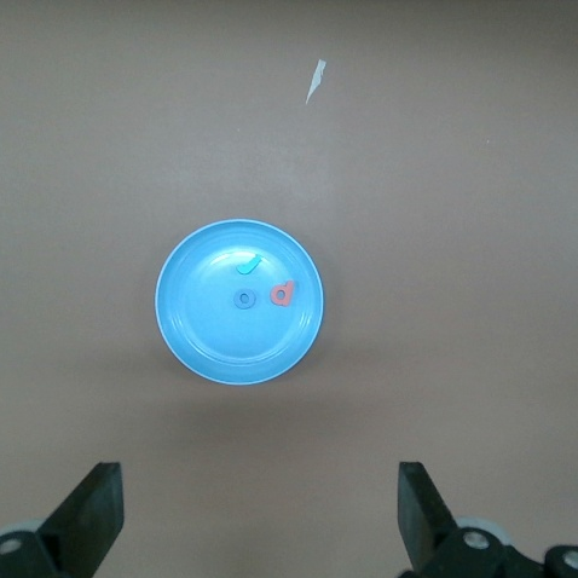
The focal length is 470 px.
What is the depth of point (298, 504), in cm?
60.7
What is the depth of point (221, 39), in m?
0.55
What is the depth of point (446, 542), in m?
0.11
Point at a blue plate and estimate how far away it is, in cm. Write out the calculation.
Pixel: (241, 287)
Endpoints: (156, 301), (323, 301)
Span in pixels = 323 − 156 = 167 px
True span ≈ 19.7 cm
Depth = focal length × true span ÷ span in pixels = 470 × 19.7 ÷ 167 = 55.4 cm
